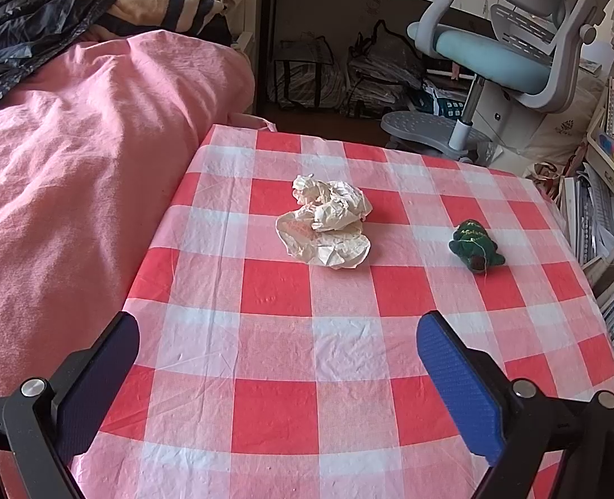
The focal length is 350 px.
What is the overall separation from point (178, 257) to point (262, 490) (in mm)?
199

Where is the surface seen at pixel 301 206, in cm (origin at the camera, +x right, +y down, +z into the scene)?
(-0.6, -4.4, 35.4)

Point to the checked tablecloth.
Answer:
[278, 415]

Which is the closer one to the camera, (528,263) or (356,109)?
(528,263)

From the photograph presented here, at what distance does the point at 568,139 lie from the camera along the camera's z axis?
2.596ft

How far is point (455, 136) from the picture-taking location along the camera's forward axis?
3.061 ft

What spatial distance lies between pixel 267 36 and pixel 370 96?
0.501m

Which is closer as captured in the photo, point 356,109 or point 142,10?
point 142,10

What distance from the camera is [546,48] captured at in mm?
536

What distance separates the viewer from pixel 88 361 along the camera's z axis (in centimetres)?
7.8

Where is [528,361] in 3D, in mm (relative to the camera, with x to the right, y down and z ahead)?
(208, 108, 264)

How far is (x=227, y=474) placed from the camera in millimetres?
181

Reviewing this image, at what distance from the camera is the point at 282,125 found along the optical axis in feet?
4.252

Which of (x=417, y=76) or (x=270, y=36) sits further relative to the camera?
(x=417, y=76)

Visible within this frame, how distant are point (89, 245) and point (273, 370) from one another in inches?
7.10

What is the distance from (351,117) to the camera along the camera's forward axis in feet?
4.623

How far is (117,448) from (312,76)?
1.389 meters

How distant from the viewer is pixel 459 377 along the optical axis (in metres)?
0.089
